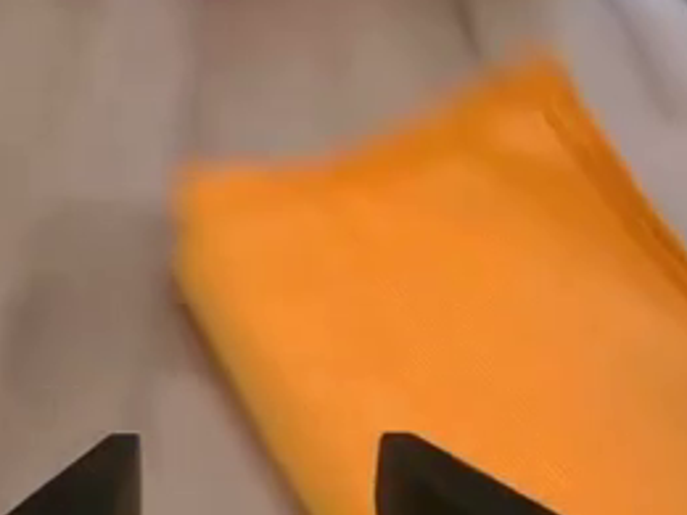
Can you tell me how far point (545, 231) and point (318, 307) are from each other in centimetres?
9.5

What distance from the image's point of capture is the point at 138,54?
383 millimetres

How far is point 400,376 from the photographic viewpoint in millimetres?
274

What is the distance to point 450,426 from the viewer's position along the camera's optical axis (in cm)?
26.4

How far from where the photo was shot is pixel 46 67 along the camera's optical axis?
0.37 m

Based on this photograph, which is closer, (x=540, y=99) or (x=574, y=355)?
(x=574, y=355)

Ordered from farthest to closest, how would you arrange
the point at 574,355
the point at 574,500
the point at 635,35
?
the point at 635,35
the point at 574,355
the point at 574,500

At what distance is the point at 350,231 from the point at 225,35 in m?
0.14

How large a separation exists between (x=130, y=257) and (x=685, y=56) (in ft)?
0.95

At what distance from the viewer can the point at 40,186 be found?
1.033 ft

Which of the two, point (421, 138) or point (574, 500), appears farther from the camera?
point (421, 138)

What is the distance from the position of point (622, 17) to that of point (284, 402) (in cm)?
30.3

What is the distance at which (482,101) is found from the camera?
369mm

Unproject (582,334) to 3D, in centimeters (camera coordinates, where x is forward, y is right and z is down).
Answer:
(30.0, 7.7, 2.6)

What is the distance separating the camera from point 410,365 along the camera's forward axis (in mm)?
278

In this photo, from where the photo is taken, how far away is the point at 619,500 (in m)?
0.26

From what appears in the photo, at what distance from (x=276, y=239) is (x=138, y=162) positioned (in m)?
0.07

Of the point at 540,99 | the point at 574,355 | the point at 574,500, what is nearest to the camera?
the point at 574,500

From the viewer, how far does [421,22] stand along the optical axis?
434 mm

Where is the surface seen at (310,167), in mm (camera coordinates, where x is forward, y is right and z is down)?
(333, -14, -34)

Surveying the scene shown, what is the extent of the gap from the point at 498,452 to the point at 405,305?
0.195 feet

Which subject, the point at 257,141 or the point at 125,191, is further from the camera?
the point at 257,141

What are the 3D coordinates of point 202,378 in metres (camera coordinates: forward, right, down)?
(0.266, -0.044, 0.038)
